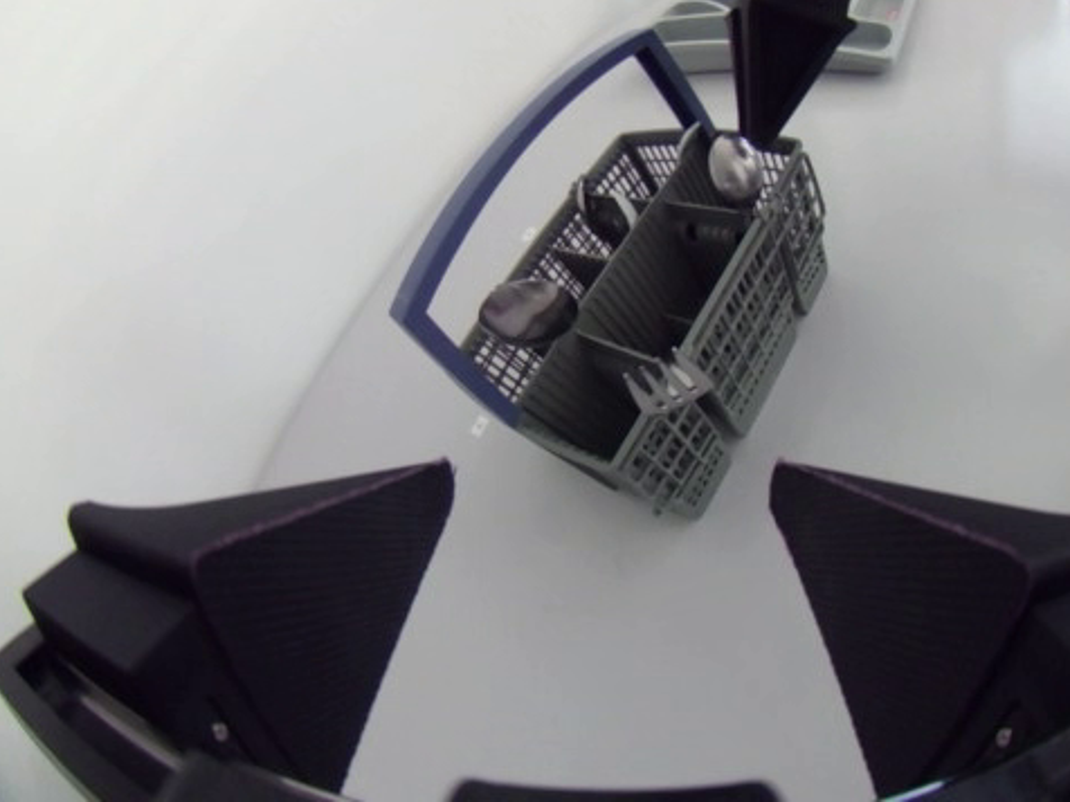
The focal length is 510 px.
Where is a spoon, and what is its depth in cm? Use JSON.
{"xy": [531, 308], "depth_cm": 23.3}
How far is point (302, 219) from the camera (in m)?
0.592
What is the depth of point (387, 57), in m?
0.604
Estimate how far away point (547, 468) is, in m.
0.385
